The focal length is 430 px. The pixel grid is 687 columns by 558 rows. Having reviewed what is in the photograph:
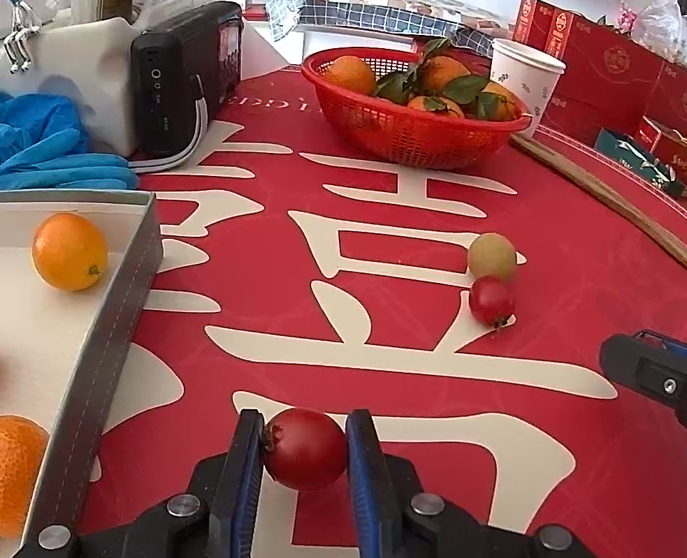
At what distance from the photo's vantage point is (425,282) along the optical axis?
0.669 ft

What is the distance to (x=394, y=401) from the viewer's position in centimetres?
15.4

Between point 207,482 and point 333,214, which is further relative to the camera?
point 333,214

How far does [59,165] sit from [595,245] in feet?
1.113

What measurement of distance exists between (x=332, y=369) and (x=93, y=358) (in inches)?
3.41

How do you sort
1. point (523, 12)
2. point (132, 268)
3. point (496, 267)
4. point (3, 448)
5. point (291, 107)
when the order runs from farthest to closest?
point (523, 12) → point (291, 107) → point (496, 267) → point (132, 268) → point (3, 448)

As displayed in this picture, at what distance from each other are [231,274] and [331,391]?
0.242ft

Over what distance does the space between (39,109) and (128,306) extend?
17.1cm

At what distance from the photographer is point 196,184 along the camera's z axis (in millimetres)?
241

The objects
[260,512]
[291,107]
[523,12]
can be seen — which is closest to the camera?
[260,512]

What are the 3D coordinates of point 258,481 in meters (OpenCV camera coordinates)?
(-0.021, 0.051, 0.098)

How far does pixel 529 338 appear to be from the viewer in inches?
7.36

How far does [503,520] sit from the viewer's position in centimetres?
12.4

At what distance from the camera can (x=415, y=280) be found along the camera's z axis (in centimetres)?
20.4

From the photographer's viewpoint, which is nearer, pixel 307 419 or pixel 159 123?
pixel 307 419

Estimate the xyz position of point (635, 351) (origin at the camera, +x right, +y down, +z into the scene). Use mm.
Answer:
(111, 24, 133)

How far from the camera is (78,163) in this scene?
0.668 feet

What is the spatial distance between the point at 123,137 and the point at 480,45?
4.812ft

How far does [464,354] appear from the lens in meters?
0.175

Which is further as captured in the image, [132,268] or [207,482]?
[132,268]

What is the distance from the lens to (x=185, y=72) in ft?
0.721

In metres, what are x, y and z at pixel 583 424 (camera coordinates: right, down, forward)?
(0.105, 0.059, 0.156)

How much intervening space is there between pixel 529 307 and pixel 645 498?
0.110 metres
